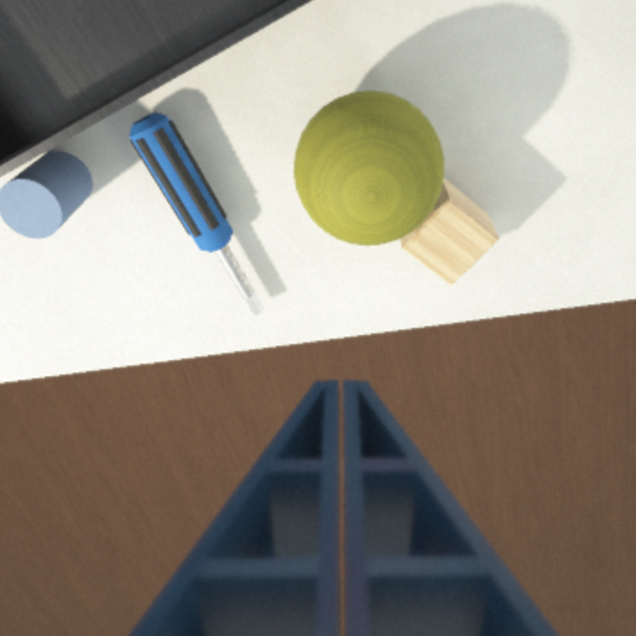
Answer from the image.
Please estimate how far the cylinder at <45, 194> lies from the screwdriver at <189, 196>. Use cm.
5.3
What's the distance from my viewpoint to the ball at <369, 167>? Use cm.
21.2
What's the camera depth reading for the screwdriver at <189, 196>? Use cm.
26.0
